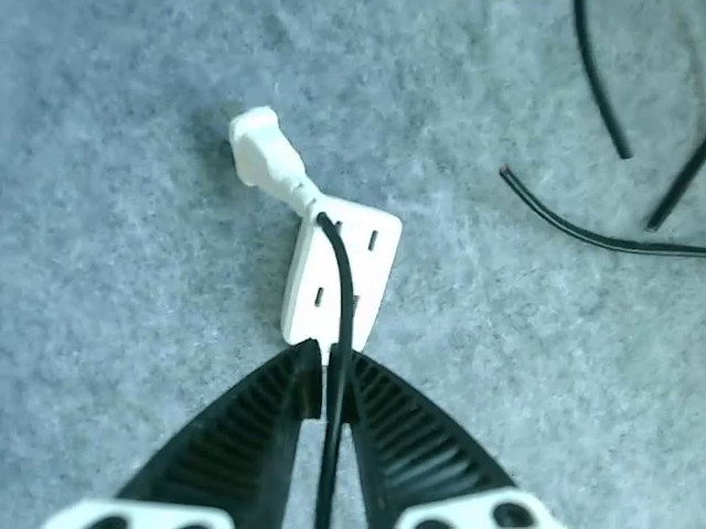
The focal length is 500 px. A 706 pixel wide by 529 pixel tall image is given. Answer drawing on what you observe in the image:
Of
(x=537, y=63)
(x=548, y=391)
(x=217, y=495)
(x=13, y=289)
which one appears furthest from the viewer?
(x=548, y=391)

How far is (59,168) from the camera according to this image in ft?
0.478

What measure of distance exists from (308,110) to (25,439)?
0.136 m

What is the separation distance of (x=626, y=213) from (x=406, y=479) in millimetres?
172

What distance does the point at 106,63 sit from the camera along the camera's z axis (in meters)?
0.145

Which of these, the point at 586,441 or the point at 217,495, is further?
the point at 586,441

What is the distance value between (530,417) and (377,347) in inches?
3.04

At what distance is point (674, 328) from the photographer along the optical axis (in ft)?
0.748

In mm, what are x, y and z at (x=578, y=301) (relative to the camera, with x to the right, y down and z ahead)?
(89, 15, 209)

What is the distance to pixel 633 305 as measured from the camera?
219mm

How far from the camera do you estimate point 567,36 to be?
190 millimetres

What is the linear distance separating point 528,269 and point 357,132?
0.287ft

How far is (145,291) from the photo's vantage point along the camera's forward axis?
0.157 meters

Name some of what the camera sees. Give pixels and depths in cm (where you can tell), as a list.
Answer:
- white two-prong plug [265,161]: 14.3 cm
- thin black cord [348,289]
- white outlet block [364,265]: 16.2 cm

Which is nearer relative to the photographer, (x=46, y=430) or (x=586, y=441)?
(x=46, y=430)

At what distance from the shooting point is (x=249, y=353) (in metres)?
0.171

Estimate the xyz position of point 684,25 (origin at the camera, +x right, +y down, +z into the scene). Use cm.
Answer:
(13.3, -10.0, 20.7)

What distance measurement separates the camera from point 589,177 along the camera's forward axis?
0.662 feet
